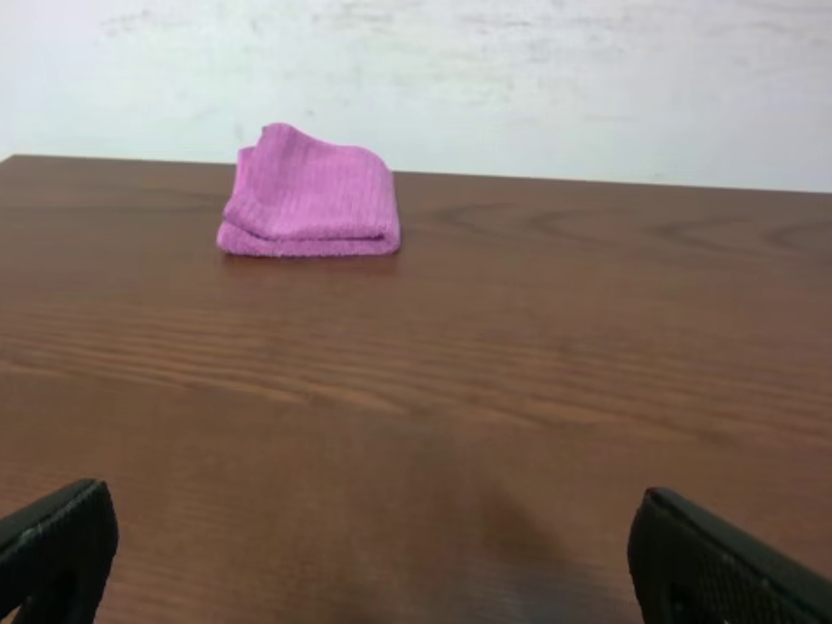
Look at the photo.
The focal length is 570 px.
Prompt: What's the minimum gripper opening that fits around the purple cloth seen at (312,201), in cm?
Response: 13.5 cm

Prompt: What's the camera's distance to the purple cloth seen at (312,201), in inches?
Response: 19.1 in

